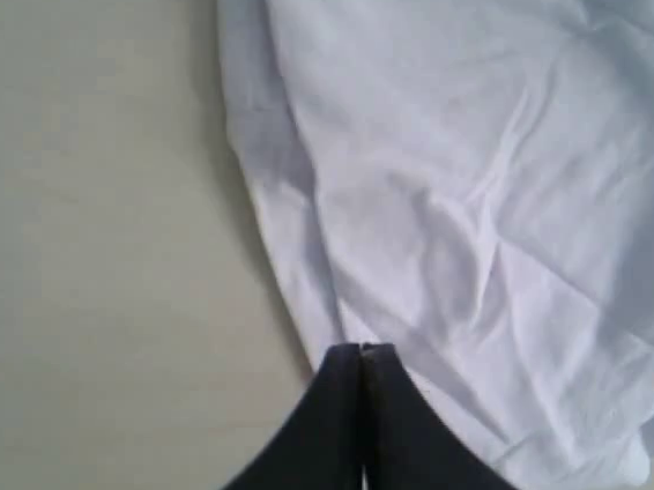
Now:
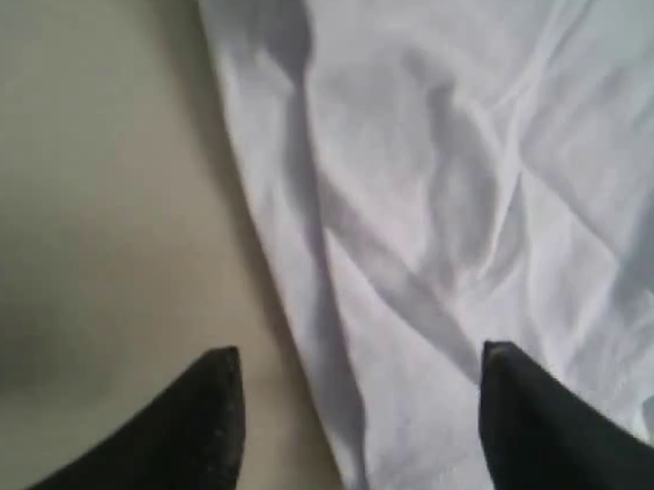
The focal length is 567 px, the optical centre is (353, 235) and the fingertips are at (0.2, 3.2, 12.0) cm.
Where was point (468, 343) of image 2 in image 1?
[465, 383]
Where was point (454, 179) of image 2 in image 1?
[440, 255]
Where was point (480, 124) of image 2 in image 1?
[454, 215]
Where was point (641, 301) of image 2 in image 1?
[624, 341]
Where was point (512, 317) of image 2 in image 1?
[503, 360]
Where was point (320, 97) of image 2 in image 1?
[327, 209]
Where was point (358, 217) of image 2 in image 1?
[364, 290]
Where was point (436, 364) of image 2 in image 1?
[438, 401]
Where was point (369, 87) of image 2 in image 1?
[363, 198]
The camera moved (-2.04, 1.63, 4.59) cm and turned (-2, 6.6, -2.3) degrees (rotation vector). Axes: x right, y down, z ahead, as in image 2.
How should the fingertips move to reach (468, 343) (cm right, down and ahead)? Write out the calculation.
Match in image 1: (465, 383)
Lens distortion: small
With the camera's turn undone = (465, 383) rotated by (2, -6.6, 2.3) degrees = (392, 363)
Shift in x = 392 - 468 = -76 px
Pixels from centre = 392 - 353 = 39 px
Depth = (focal length × move right - pixels from centre × move ahead) / shift = (567 × (-2.04) - 39 × 4.59) / (-76) = (-1156.68 - 179.01) / (-76) = -1335.69 / (-76) = 17.6 cm
Right of the camera = (x - centre x) × depth / focal length = (468 - 353) × 17.6 / 567 = 3.6 cm
Down from the camera = (y - centre y) × depth / focal length = (343 - 235) × 17.6 / 567 = 3.4 cm
Offset = (right, down, depth) - fingertips = (3.6, 3.4, 17.6) - (0.2, 3.2, 12.0) = (3.4, 0.2, 5.6) cm
Between the fingers? no
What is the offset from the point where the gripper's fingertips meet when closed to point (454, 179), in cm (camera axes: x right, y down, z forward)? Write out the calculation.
Match in image 1: (440, 255)
Lens distortion: small
With the camera's turn undone = (440, 255) rotated by (2, -6.6, 2.3) degrees = (374, 237)
Shift in x = 374 - 454 = -80 px
Pixels from centre = 374 - 353 = 21 px
Depth = (focal length × move right - pixels from centre × move ahead) / shift = (567 × (-2.04) - 21 × 4.59) / (-80) = (-1156.68 - 96.39) / (-80) = -1253.07 / (-80) = 15.7 cm
Right of the camera = (x - centre x) × depth / focal length = (454 - 353) × 15.7 / 567 = 2.8 cm
Down from the camera = (y - centre y) × depth / focal length = (179 - 235) × 15.7 / 567 = -1.6 cm
Offset = (right, down, depth) - fingertips = (2.8, -1.6, 15.7) - (0.2, 3.2, 12.0) = (2.6, -4.8, 3.7) cm
Between the fingers? no
